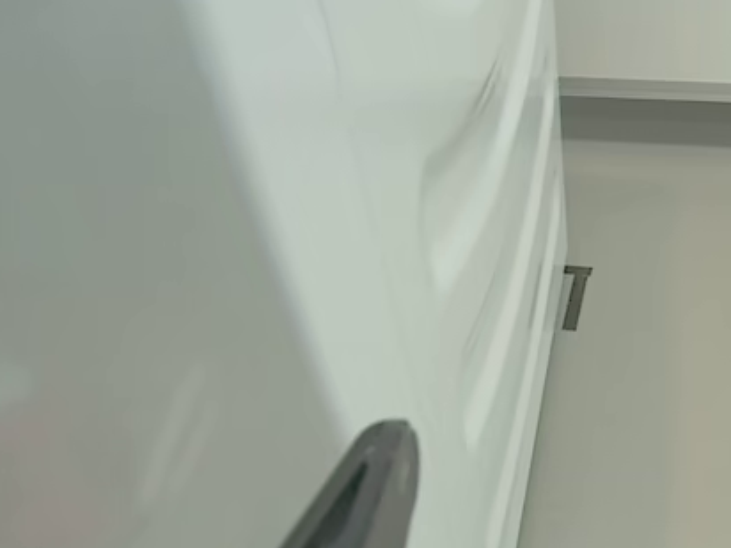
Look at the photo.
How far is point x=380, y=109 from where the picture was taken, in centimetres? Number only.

28.3

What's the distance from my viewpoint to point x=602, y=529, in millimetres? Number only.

547

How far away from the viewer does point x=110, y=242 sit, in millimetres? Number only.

229

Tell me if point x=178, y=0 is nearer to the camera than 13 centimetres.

No

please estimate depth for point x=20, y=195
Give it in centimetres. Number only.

22.6

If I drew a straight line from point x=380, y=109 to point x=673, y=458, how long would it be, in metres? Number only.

0.406

